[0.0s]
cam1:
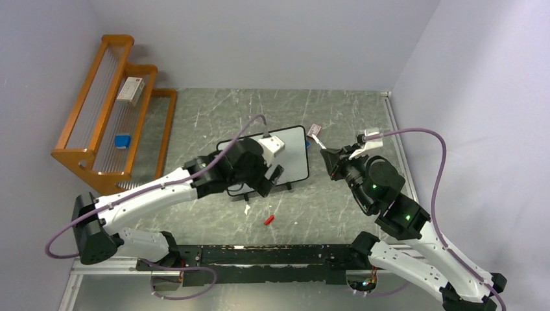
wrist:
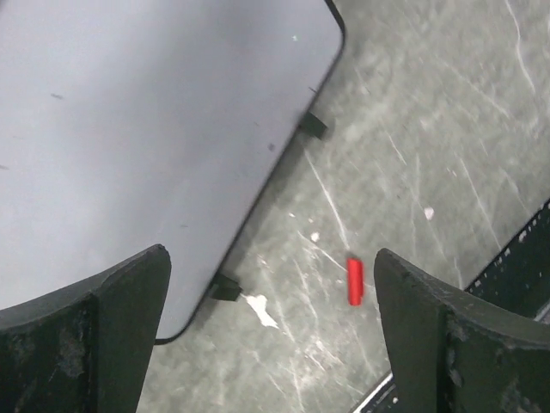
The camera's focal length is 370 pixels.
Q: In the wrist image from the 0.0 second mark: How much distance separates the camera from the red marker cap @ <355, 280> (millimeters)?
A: 329 mm
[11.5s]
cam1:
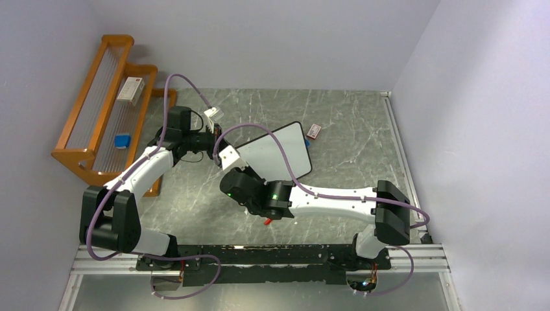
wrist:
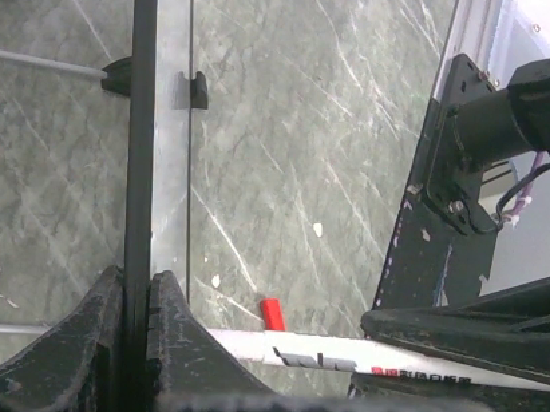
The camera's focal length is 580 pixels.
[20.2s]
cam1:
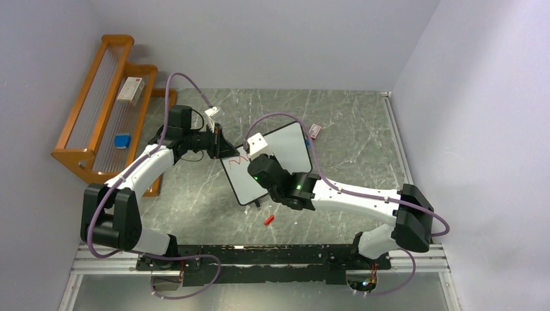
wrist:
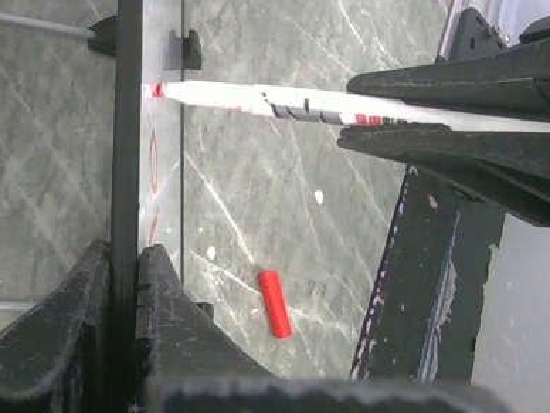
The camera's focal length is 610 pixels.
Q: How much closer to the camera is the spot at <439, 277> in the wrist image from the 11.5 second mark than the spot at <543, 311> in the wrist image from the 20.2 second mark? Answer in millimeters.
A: 83 mm
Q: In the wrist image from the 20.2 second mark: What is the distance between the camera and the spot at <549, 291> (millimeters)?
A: 624 mm
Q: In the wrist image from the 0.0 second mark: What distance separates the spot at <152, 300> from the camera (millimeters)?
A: 128 mm
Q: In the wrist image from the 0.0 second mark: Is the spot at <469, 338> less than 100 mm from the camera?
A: yep
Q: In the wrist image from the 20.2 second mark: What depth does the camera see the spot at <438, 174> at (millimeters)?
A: 211 mm
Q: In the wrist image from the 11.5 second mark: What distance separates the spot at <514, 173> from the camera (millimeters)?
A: 639 mm
